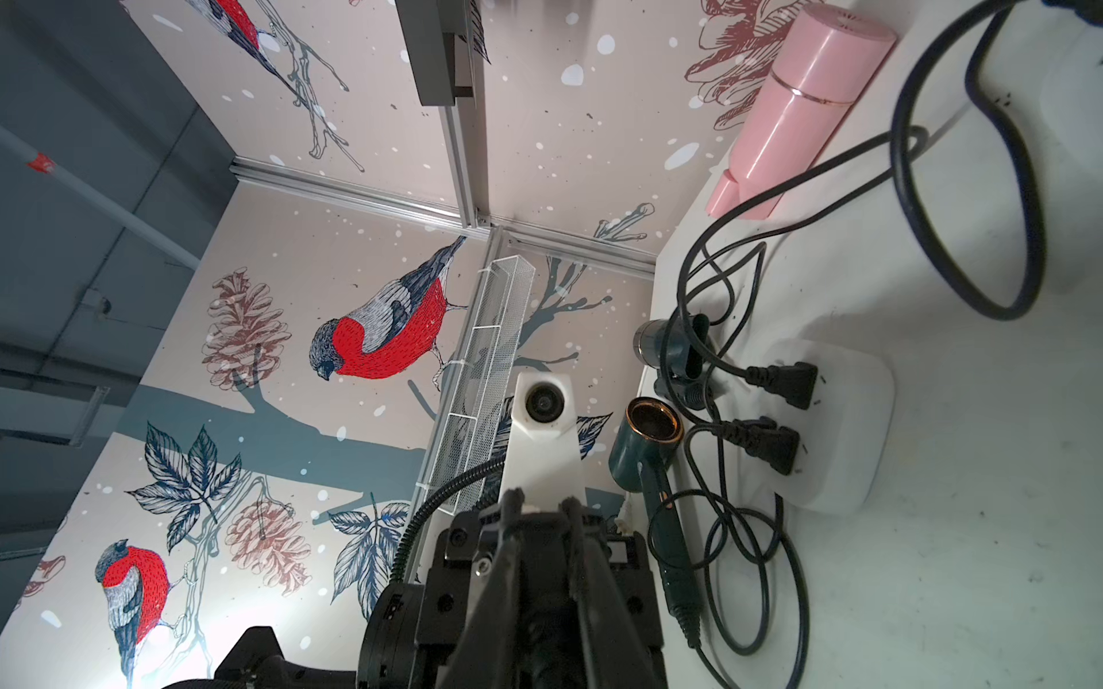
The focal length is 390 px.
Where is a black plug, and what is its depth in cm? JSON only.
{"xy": [790, 381], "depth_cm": 24.5}
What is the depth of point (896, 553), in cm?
20.3
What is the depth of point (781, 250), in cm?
36.4
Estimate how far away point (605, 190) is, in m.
0.72
